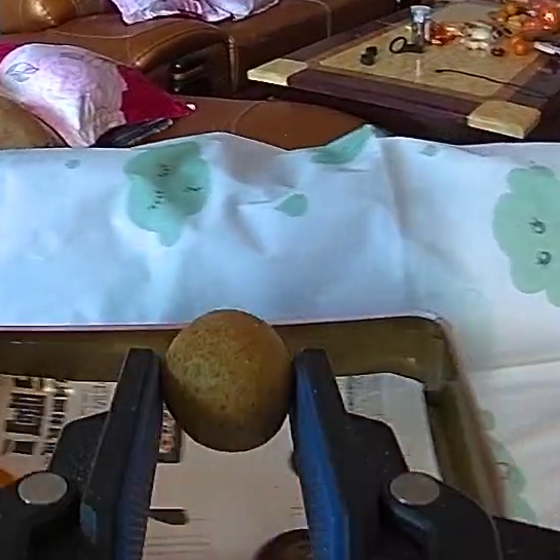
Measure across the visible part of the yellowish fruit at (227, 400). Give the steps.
Actual size ≈ 2.8 cm
Edges: (227, 310), (227, 451)
Apparent size = 451 - 310 = 141 px
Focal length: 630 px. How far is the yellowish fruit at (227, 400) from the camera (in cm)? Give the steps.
Depth = focal length * actual size / apparent size = 630 * 2.8 / 141 = 12.5 cm
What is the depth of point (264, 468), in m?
0.22
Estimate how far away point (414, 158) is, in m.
0.29
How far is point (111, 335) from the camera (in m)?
0.23
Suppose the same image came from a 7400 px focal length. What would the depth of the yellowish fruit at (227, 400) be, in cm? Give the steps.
Depth = focal length * actual size / apparent size = 7400 * 2.8 / 141 = 147.0 cm
